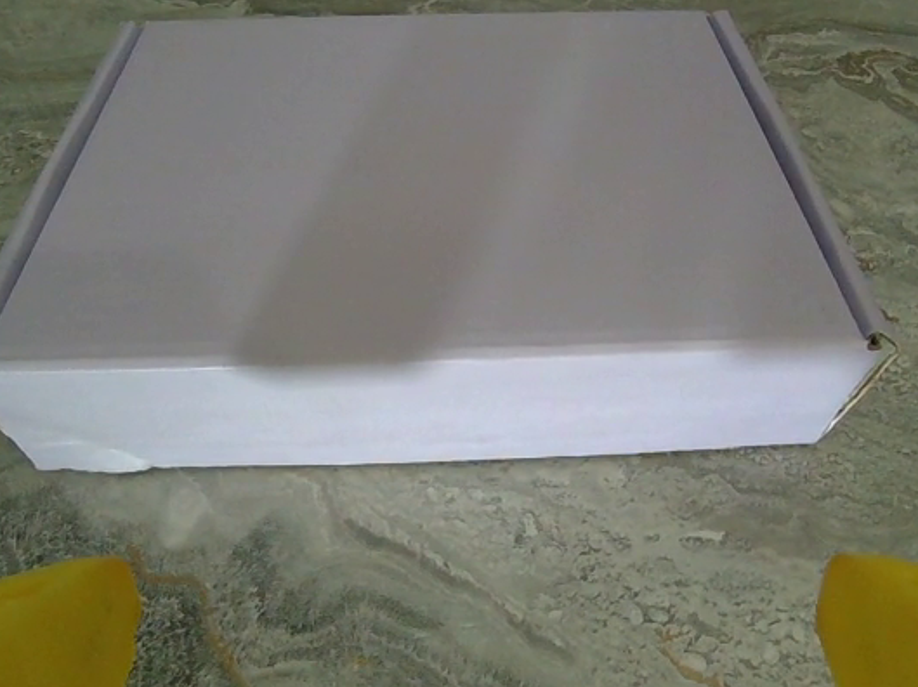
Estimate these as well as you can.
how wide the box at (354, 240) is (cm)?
20.0 cm

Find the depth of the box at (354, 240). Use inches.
6.4 in

